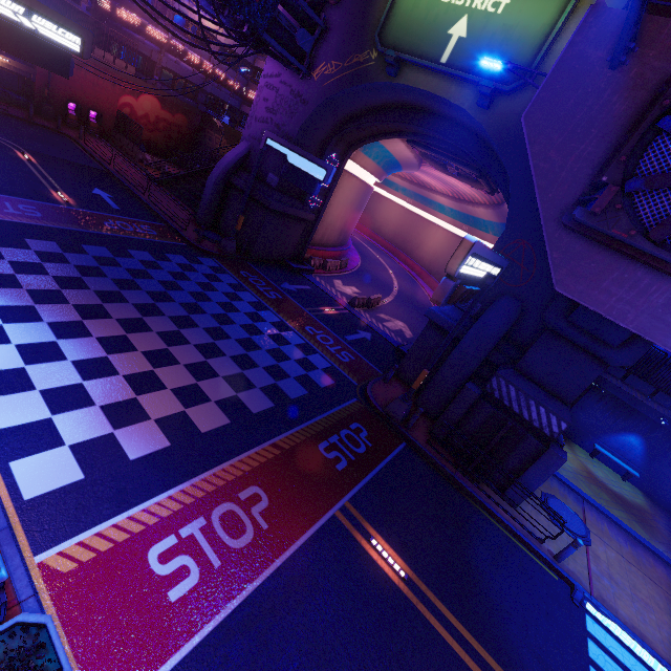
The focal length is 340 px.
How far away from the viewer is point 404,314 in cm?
2911

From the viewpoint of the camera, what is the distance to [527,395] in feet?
40.5

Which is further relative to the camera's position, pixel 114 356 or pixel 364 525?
pixel 114 356

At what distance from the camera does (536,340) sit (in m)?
13.4

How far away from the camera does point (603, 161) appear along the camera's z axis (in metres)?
8.50

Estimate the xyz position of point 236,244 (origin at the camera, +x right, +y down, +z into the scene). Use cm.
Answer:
(-678, -620, 2295)

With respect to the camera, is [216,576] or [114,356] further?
[114,356]

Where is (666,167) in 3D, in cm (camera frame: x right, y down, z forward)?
(743, -378, 754)

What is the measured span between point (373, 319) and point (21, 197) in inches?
781

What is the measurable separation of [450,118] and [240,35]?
11.8 meters

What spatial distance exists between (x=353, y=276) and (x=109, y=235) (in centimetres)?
2047

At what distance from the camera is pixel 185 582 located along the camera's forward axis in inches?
242

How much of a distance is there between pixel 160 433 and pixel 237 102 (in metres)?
43.3

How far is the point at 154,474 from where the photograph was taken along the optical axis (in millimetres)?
7535

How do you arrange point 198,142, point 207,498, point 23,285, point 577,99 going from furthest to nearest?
point 198,142 → point 23,285 → point 577,99 → point 207,498

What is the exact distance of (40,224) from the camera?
14078mm

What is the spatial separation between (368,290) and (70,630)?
2737 cm

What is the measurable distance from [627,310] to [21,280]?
1768cm

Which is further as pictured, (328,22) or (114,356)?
(328,22)

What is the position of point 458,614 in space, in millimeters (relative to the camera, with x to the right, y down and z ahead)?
(2963, 6721, 8070)

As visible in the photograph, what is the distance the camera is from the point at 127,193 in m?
22.3

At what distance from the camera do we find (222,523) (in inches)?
288

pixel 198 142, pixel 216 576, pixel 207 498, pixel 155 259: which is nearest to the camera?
pixel 216 576
